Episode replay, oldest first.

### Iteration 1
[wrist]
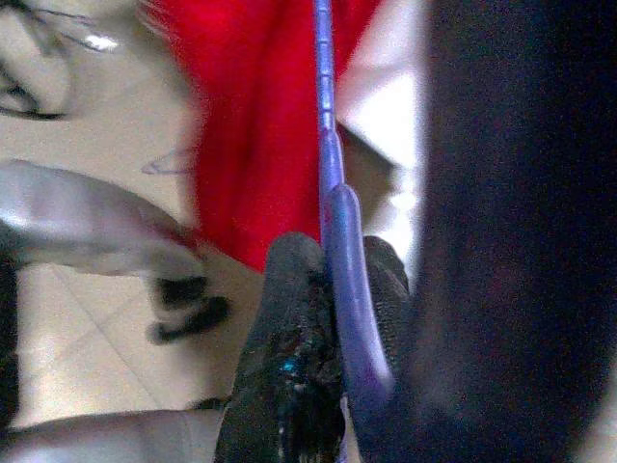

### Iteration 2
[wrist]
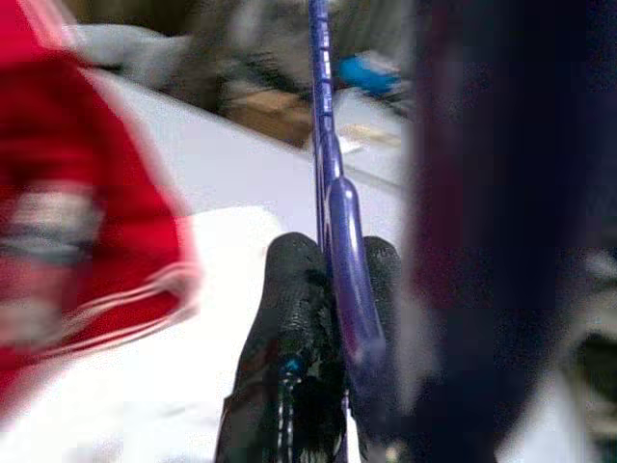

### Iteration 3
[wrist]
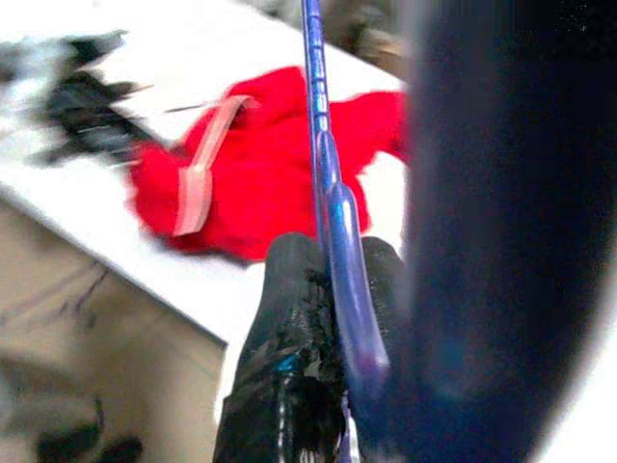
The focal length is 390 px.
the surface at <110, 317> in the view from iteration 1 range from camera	91.5 centimeters
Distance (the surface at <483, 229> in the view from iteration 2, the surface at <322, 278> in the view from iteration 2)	3.2 centimeters
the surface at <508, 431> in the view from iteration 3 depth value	5.8 centimeters
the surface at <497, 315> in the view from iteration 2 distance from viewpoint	6.7 centimeters
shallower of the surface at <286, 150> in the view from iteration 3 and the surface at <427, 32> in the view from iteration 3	the surface at <427, 32> in the view from iteration 3
